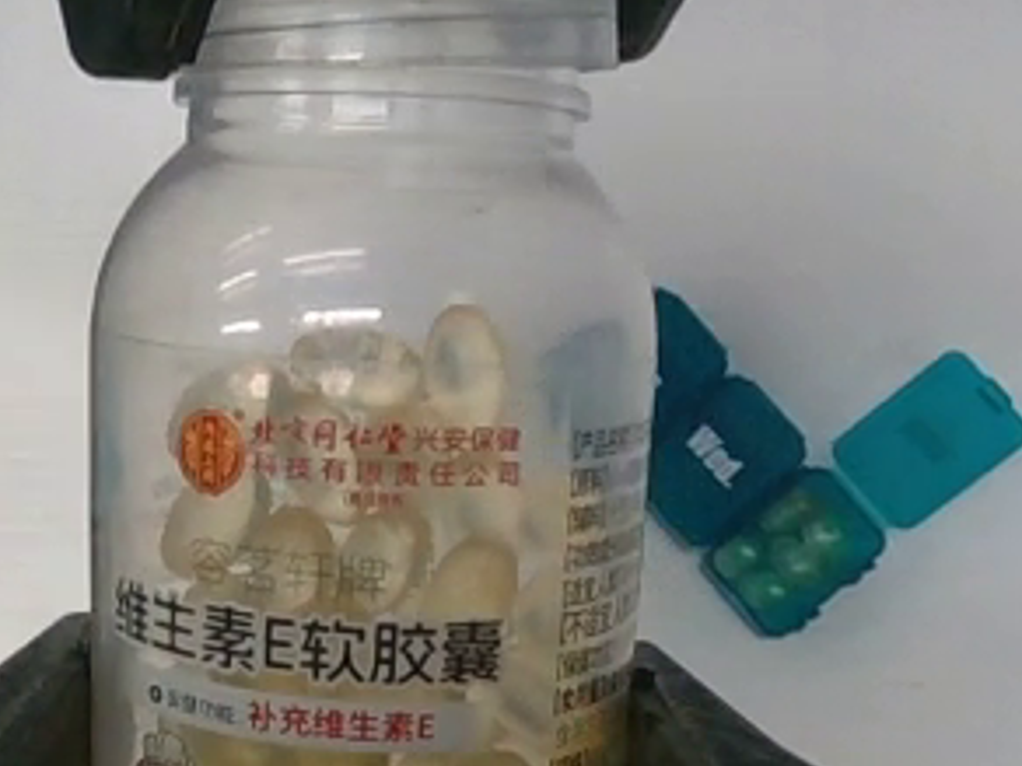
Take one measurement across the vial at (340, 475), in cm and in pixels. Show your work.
Actual size ~ 4.7 cm
Opposite edges: (92, 475), (645, 475)
Apparent size = 645 - 92 = 553 px
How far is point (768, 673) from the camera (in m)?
0.346
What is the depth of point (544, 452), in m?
0.107
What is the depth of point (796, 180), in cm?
36.5
